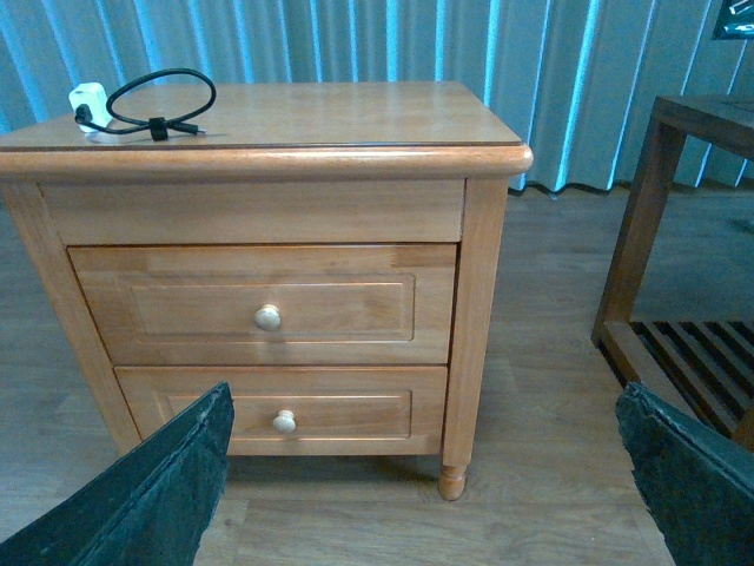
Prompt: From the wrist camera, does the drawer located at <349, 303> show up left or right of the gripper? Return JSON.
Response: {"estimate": "left"}

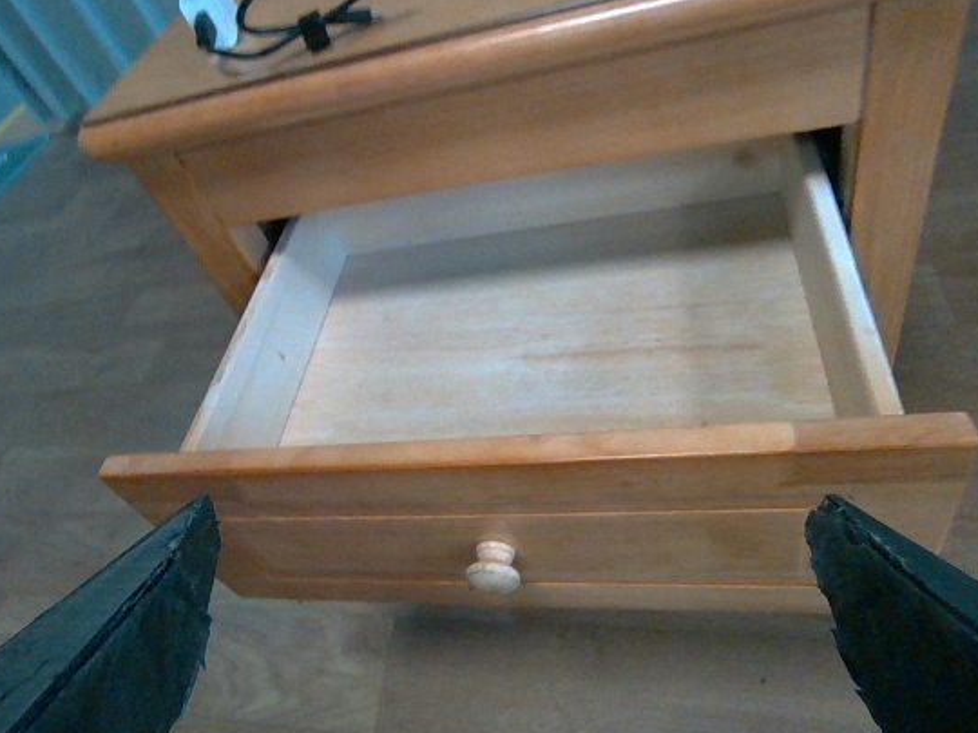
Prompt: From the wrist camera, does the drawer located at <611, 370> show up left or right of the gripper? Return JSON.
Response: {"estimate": "right"}

